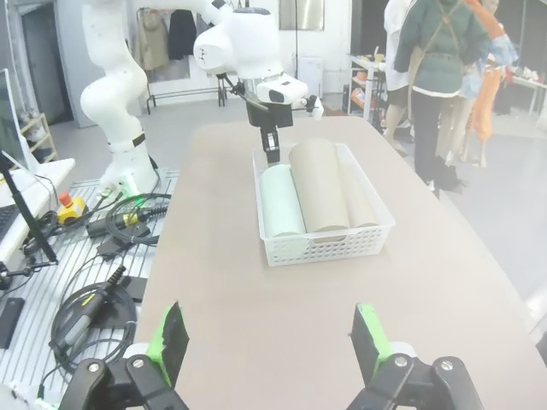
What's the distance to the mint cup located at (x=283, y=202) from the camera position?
50 cm
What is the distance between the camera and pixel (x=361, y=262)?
50 cm
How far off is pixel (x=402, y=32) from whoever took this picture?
154 cm
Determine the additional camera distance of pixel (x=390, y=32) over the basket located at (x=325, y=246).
129 cm
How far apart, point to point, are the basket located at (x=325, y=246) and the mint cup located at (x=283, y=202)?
10 cm
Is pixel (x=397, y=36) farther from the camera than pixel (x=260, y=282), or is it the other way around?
Pixel (x=397, y=36)
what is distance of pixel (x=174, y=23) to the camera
313 cm
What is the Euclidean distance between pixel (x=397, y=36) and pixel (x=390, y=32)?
8 cm
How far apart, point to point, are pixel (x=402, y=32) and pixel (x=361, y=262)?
171 cm
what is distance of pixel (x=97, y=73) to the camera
318 cm
